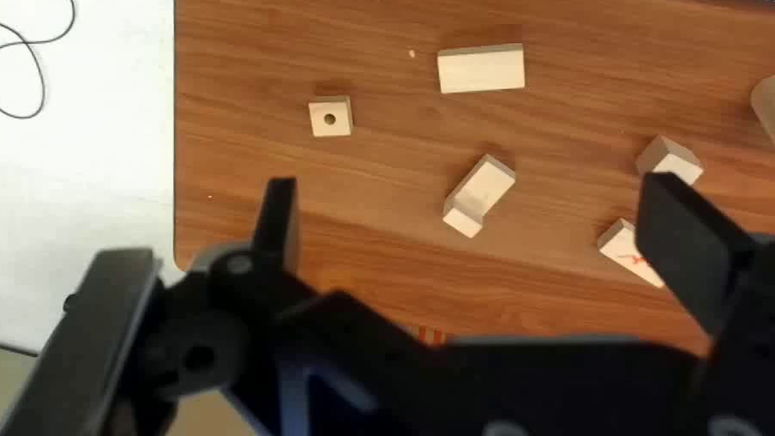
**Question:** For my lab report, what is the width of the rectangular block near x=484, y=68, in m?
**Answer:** 0.032 m

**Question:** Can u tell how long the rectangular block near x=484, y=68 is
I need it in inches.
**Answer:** 2.3 in

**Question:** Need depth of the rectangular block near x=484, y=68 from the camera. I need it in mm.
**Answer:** 440 mm

